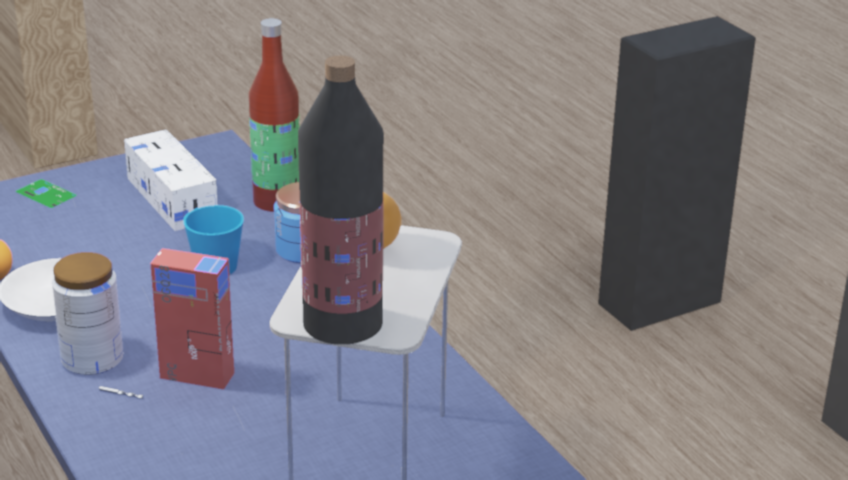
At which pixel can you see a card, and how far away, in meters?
(46, 193), 2.507 meters

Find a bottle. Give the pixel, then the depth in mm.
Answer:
(341,211), 1619 mm

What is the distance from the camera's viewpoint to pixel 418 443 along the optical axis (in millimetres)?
1972

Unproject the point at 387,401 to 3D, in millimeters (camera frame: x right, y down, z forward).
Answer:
(-47, 208, 2046)

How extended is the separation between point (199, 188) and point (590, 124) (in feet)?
6.493

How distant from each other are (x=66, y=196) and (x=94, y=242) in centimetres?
15.6

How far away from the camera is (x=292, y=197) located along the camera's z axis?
7.578ft

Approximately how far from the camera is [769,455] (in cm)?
299.6

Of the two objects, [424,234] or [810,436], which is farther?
[810,436]

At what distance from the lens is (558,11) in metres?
4.881

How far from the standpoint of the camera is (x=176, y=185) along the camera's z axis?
7.840 feet

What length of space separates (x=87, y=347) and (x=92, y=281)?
97 mm

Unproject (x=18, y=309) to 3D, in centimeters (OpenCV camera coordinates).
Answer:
(-56.2, 9.6, 219.7)

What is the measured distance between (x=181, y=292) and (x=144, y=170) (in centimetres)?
51.6

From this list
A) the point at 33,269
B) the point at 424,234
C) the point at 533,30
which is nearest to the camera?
the point at 424,234

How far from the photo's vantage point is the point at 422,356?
2.136 meters

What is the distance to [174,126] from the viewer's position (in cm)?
415.3

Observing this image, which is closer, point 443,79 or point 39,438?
point 39,438

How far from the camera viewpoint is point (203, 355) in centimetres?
204.2
